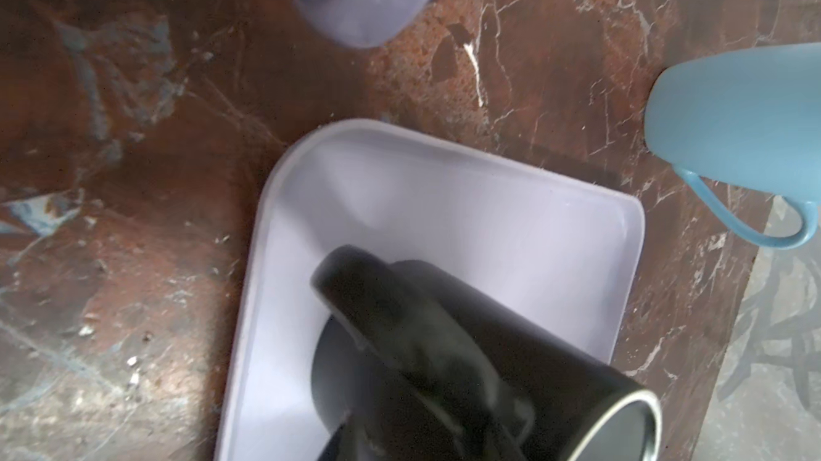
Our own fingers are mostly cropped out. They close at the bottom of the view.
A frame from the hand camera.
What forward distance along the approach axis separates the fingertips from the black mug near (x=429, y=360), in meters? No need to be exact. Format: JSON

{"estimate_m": 0.01}

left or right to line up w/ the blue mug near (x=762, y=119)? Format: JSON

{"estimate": "right"}

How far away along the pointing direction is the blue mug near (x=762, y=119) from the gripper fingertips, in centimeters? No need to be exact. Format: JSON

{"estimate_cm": 16}

